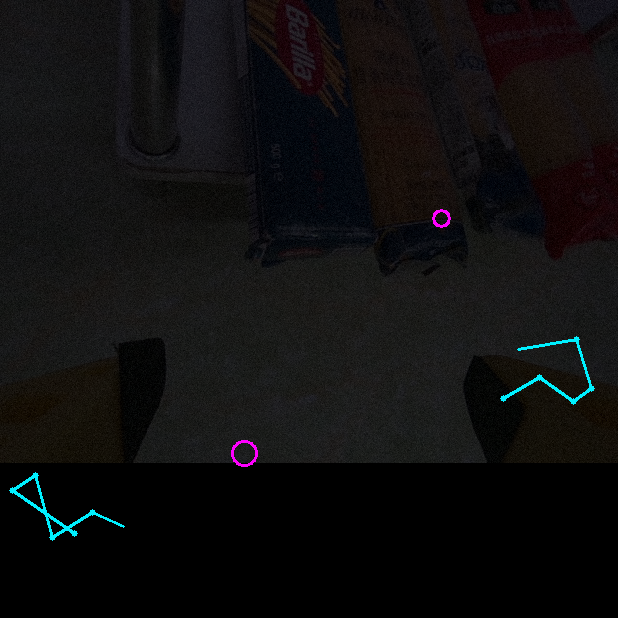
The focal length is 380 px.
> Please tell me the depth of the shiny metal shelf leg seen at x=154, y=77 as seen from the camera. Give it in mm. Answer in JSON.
{"value_mm": 162}
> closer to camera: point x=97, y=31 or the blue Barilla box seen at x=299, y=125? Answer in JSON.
{"value": "blue Barilla box seen at x=299, y=125"}
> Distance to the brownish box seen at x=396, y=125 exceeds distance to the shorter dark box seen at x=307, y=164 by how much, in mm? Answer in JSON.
{"value_mm": 56}
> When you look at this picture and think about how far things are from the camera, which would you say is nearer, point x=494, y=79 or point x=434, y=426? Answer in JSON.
{"value": "point x=434, y=426"}
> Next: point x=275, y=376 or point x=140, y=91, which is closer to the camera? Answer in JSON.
{"value": "point x=140, y=91"}
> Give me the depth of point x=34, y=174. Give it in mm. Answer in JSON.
{"value_mm": 253}
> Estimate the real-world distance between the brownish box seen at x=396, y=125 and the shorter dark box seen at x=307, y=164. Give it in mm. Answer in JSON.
{"value_mm": 92}
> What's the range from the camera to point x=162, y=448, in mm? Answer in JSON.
{"value_mm": 232}
